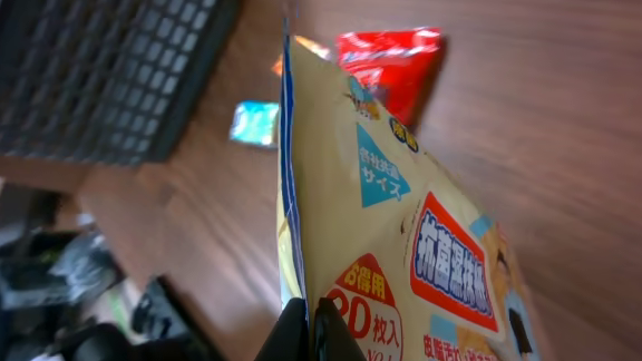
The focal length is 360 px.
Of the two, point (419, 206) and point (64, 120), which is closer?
point (419, 206)

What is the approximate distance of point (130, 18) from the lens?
1.502ft

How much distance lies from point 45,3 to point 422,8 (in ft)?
1.339

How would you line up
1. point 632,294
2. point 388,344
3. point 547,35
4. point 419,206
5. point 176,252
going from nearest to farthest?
point 388,344 → point 419,206 → point 632,294 → point 547,35 → point 176,252

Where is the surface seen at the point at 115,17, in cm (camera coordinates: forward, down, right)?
(44.3, -20.5, -25.8)

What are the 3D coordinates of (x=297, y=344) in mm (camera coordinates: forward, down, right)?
(67, 31, -5)

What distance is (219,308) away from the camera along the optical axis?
473 mm

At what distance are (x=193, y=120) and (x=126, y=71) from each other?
123 millimetres

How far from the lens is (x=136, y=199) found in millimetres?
636

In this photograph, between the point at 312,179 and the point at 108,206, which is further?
the point at 108,206

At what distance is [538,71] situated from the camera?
0.313m

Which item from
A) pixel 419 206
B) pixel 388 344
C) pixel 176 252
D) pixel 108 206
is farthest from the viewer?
pixel 108 206

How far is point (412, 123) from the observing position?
14.51 inches

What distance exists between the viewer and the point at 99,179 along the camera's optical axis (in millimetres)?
732

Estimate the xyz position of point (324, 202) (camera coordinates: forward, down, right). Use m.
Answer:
(0.106, 0.006, 0.001)

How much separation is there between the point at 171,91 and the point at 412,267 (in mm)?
527

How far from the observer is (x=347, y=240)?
10.7cm

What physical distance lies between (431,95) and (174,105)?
401mm

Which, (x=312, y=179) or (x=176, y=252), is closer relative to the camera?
(x=312, y=179)

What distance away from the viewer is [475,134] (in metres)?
0.332

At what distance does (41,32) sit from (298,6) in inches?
12.12

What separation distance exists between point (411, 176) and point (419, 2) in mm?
315

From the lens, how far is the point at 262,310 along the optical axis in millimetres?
431
